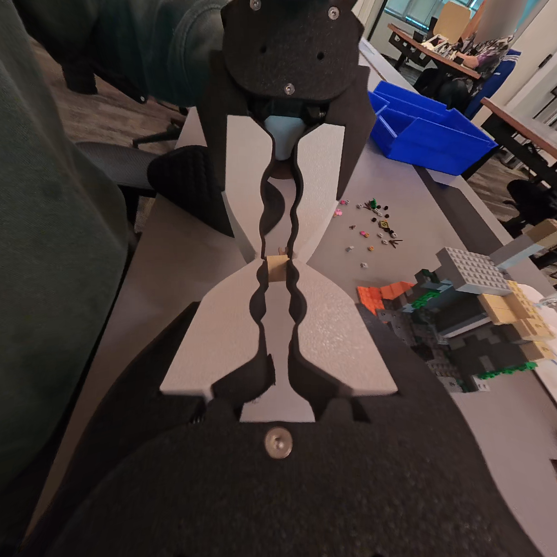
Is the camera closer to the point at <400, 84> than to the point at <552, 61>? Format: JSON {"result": true}
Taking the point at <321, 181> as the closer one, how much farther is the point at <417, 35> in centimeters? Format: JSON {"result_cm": 243.7}
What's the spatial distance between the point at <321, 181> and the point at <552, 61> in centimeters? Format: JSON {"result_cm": 586.7}
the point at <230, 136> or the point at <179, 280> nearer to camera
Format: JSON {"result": "point at <230, 136>"}
